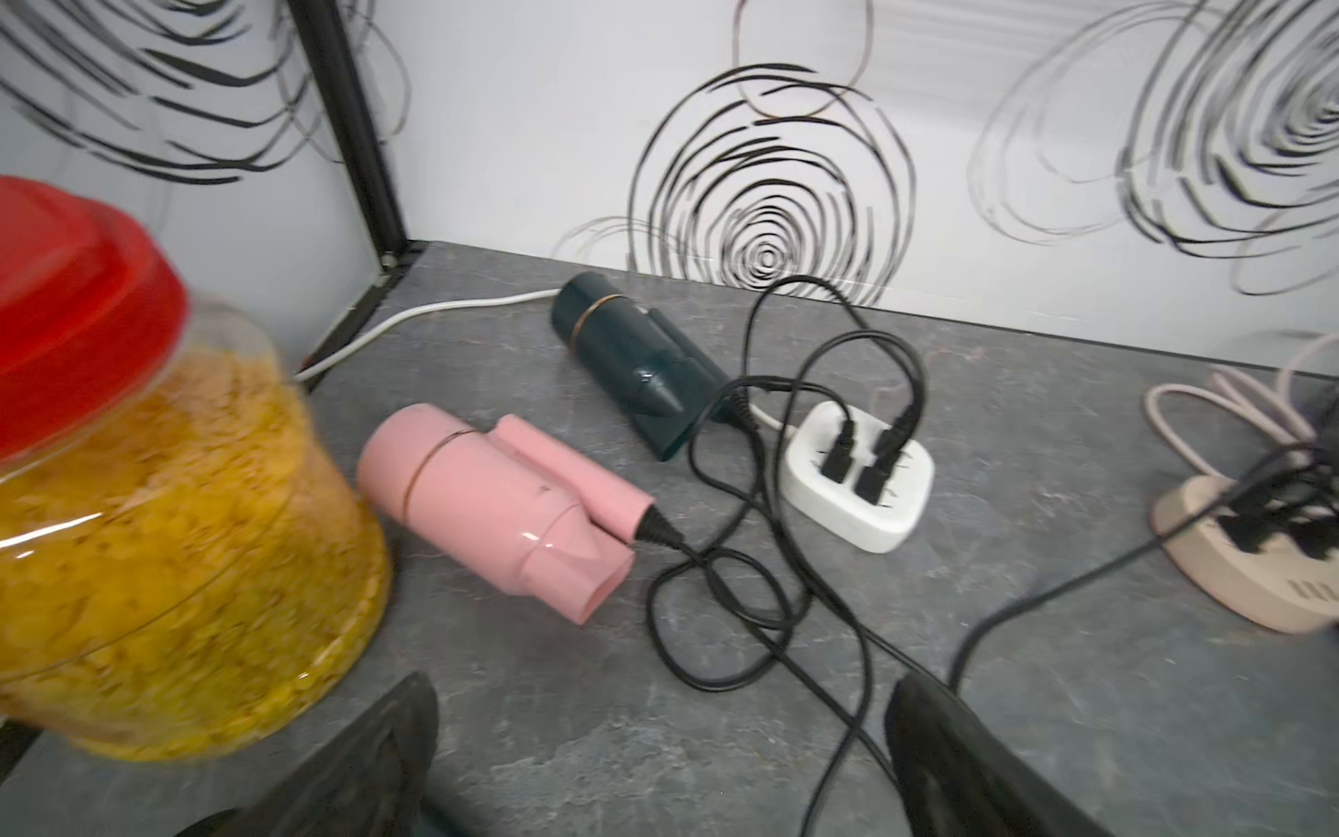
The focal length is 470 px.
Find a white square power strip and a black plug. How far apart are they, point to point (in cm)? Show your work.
White square power strip: pixel (876, 527), depth: about 31.4 cm
Black plug: pixel (834, 469), depth: about 33.4 cm
Gap across the image: about 4.1 cm
Depth gap = 33.4 - 31.4 = 2.0 cm
Total distance = sqrt(gap across the image^2 + depth gap^2) = sqrt(4.1^2 + 2.0^2) = 4.6 cm
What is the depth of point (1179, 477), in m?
0.421
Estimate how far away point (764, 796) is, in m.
0.237
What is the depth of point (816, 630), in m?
0.294
